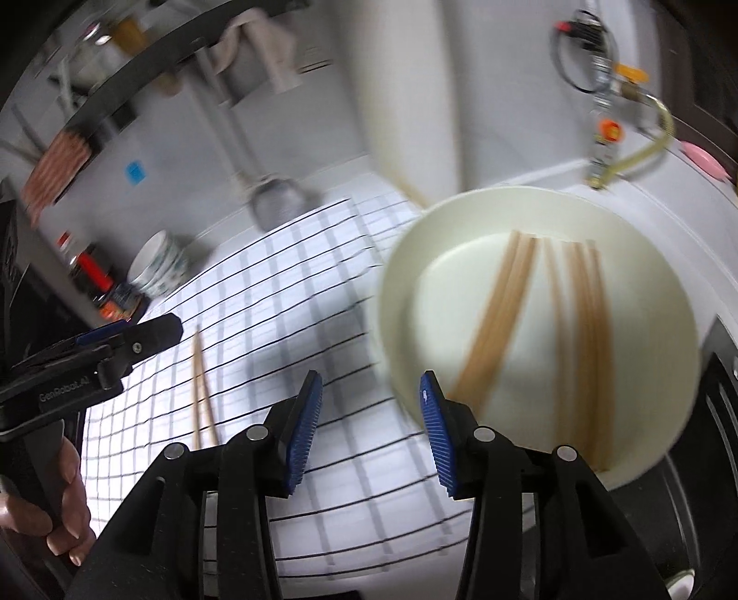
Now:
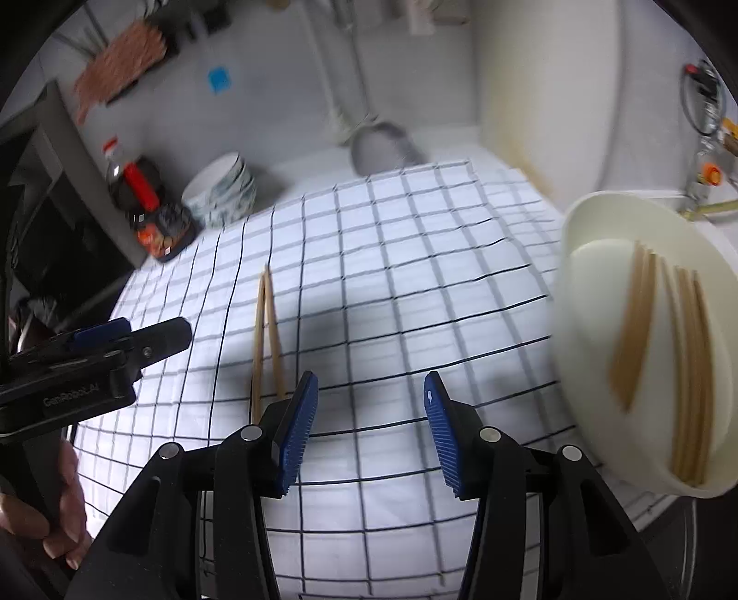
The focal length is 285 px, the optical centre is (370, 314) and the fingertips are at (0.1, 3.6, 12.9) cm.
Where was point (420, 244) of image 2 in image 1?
[306, 286]
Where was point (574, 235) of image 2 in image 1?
[430, 247]
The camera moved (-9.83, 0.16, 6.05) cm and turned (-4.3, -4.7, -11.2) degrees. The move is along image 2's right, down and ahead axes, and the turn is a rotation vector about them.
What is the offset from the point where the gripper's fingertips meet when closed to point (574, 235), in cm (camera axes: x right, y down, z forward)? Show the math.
Same point in image 1: (430, 247)
Lens distortion: too large to triangulate
Depth: about 20.4 cm
Right of the camera: about 18.8 cm
Down from the camera: about -7.3 cm
From the fingertips = (right, down, depth) - fingertips = (18.8, -7.3, 20.4) - (0.1, 3.6, 12.9) = (18.7, -10.9, 7.5) cm
Between the fingers? no
